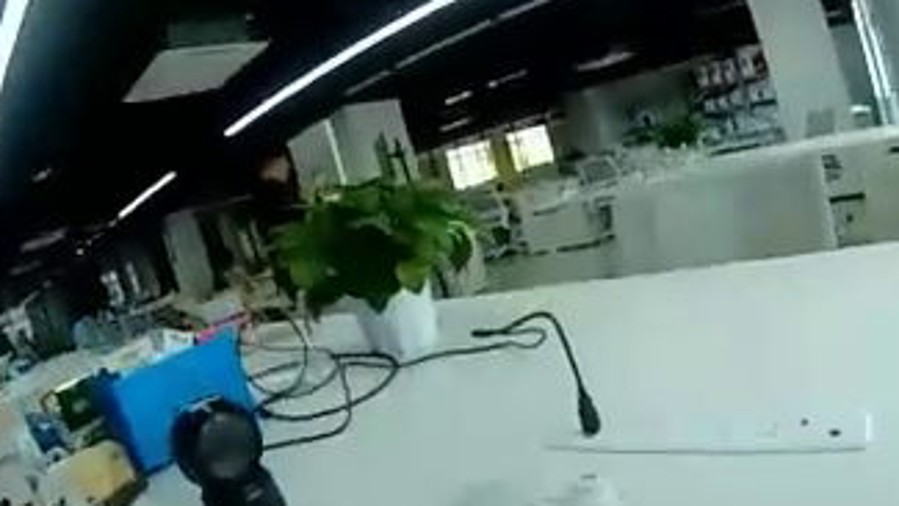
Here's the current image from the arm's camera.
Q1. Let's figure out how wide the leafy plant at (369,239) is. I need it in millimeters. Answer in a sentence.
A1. The width across the leafy plant at (369,239) works out to 210 mm.

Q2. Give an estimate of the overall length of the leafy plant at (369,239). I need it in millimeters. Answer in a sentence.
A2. A ruler laid along the leafy plant at (369,239) would read about 331 mm.

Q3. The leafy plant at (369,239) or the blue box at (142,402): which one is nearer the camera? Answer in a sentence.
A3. Between the leafy plant at (369,239) and the blue box at (142,402), the one more in the foreground is the blue box.

